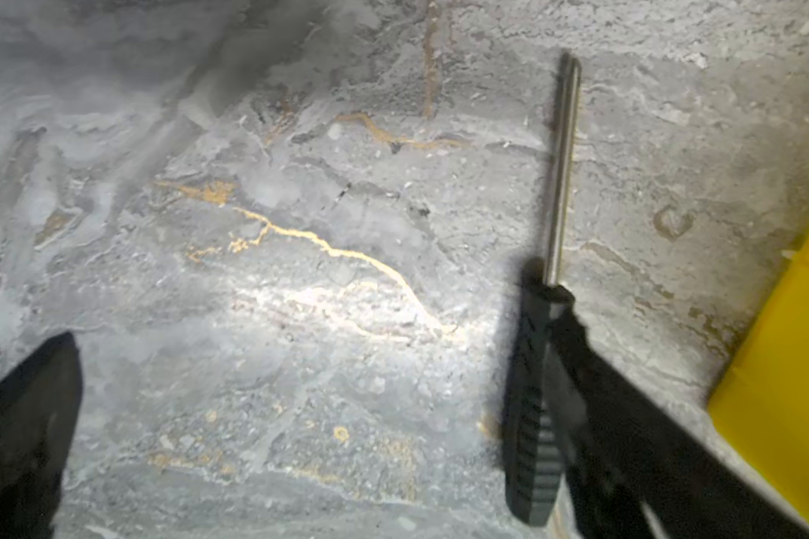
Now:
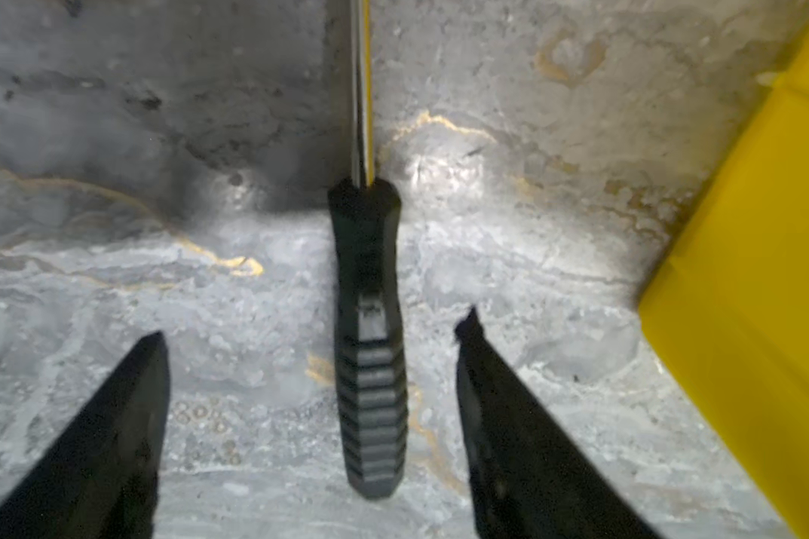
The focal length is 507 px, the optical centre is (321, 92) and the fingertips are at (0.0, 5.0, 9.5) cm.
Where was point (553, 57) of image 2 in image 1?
[662, 220]
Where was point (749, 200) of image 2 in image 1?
[782, 331]
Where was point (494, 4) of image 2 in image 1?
[631, 183]
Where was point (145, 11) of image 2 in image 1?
[434, 156]
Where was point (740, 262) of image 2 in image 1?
[782, 371]
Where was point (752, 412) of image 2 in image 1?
[803, 473]
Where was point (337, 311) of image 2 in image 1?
[509, 377]
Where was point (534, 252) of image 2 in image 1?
[641, 352]
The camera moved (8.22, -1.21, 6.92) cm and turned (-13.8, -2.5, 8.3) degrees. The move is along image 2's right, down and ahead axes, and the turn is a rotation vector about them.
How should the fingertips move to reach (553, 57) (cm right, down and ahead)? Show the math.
Same point in image 1: (662, 220)
Lens distortion: small
Without the rotation = (662, 220) rotated by (13.8, 2.5, -8.3) degrees = (694, 45)
Disparity in x = 694 - 553 = 141 px
Pixels from centre = 694 - 321 = 373 px
Depth = (focal length * move right - pixels from centre * move ahead) / disparity = (507 * 8.22 - 373 * 6.92) / 141 = (4167.54 - 2581.16) / 141 = 1586.38 / 141 = 11.3 cm
Right of the camera = (x - centre x) * depth / focal length = (553 - 321) * 11.3 / 507 = 5.2 cm
Down from the camera = (y - centre y) * depth / focal length = (57 - 92) * 11.3 / 507 = -0.8 cm
From the fingertips = (right, down, depth) - fingertips = (5.2, -0.8, 11.3) - (0.0, 5.0, 9.5) = (5.2, -5.8, 1.8) cm
If I closed now, would that point be between the fingertips? no
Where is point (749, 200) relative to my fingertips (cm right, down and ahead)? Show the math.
Same point in image 1: (782, 331)
Lens distortion: small, but non-square pixels can throw off triangulation
Depth: about 10.7 cm
Right of the camera: about 9.1 cm
Down from the camera: about 2.1 cm
From the fingertips = (right, down, depth) - fingertips = (9.1, 2.1, 10.7) - (0.0, 5.0, 9.5) = (9.1, -2.9, 1.2) cm
If I closed now, would that point be between the fingertips? no
